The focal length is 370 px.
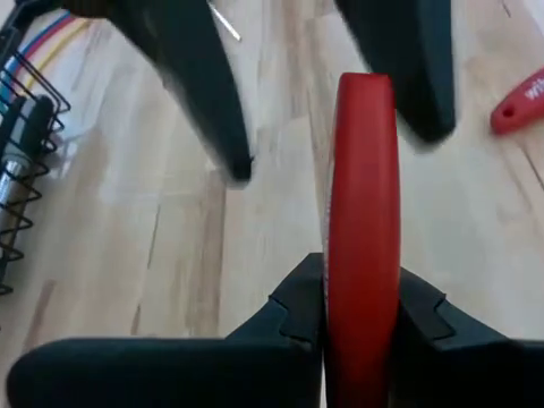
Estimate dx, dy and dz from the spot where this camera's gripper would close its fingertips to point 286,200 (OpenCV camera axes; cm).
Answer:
(-1.1, -2.3, 14.6)

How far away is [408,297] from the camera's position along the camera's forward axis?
0.236 feet

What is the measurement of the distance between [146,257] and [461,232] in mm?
212

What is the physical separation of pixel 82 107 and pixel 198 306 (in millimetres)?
286

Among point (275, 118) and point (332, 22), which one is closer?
point (275, 118)

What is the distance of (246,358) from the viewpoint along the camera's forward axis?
1.39 inches

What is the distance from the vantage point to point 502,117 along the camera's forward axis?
8.30 inches

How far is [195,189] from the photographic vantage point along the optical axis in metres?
0.290

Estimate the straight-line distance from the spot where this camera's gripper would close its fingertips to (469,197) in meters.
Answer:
0.139

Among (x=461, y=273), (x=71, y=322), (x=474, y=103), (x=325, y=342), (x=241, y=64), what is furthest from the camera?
(x=241, y=64)

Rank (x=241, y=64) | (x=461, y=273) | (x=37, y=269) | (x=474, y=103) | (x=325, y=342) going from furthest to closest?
(x=241, y=64)
(x=37, y=269)
(x=474, y=103)
(x=461, y=273)
(x=325, y=342)

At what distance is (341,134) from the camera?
72 millimetres

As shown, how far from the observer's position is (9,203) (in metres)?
0.323

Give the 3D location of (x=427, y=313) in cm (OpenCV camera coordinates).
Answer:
(2.9, 2.0, 6.5)

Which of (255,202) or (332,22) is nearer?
(255,202)

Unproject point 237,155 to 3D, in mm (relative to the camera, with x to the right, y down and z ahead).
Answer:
(-6, -9, 71)

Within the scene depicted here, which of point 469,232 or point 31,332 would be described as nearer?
point 469,232

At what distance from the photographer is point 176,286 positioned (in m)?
0.252

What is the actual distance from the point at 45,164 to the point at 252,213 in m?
0.212

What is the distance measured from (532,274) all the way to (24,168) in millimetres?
392

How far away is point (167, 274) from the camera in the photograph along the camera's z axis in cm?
25.9

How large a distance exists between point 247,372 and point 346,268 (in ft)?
0.114

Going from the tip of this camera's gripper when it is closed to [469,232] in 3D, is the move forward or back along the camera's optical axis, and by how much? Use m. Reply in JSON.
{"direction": "forward", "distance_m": 0.088}

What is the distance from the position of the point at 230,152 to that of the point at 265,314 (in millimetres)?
31

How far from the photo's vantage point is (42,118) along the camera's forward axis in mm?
365

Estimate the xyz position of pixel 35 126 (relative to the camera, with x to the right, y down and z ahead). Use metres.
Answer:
(-0.214, -0.071, 0.357)

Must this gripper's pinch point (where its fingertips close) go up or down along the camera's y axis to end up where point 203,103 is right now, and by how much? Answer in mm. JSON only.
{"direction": "up", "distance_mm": 39}
